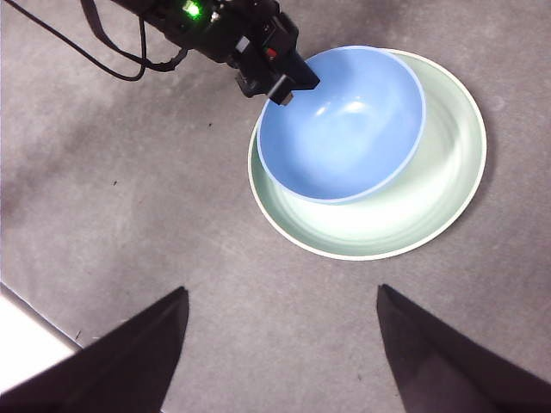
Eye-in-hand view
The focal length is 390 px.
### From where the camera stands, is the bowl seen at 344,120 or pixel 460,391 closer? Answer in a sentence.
Pixel 460,391 is closest.

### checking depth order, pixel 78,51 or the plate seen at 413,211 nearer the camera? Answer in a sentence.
The plate seen at 413,211 sits closer.

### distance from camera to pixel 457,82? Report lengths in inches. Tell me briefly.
Around 12.9 in.

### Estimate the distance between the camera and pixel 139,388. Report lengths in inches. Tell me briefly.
Roughly 3.5 in.

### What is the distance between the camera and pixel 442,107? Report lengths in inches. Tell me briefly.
13.4 in or so.

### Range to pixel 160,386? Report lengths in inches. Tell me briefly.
Depth: 4.0 in.

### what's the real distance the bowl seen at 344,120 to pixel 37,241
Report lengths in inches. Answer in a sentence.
That's roughly 14.0 in.

